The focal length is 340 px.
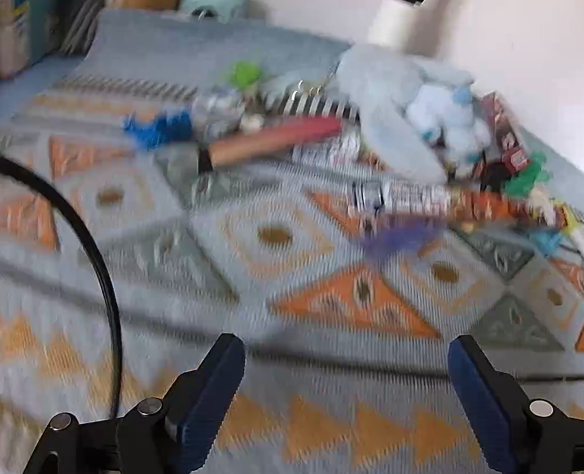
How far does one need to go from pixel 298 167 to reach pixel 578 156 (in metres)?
0.476

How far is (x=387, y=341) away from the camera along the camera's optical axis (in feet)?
0.472

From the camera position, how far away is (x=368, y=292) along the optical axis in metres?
0.161

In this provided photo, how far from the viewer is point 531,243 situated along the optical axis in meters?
0.220

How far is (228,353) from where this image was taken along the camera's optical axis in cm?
9.7

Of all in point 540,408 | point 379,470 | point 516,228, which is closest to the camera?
point 540,408

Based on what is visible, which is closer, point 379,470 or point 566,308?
point 379,470

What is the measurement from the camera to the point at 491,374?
0.249ft

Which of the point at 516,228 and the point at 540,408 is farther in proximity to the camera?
the point at 516,228

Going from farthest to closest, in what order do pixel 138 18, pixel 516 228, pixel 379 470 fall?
pixel 138 18 > pixel 516 228 > pixel 379 470

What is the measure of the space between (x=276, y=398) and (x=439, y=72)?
279 mm

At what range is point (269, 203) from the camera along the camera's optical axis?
19.1cm

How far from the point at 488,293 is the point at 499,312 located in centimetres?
1.4

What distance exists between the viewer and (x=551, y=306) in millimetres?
177

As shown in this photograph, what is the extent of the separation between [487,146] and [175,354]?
249 millimetres

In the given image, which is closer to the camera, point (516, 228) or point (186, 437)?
point (186, 437)

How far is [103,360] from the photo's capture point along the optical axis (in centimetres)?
11.5

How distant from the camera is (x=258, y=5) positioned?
0.331 metres

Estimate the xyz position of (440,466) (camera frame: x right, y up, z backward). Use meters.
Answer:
(0.058, -0.095, -0.105)

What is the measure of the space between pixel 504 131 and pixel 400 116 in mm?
97

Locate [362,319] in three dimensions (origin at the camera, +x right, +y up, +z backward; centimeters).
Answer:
(3.2, -3.8, -15.0)

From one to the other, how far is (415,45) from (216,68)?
0.234 metres

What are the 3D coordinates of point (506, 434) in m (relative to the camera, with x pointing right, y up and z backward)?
(0.048, -0.046, -0.056)
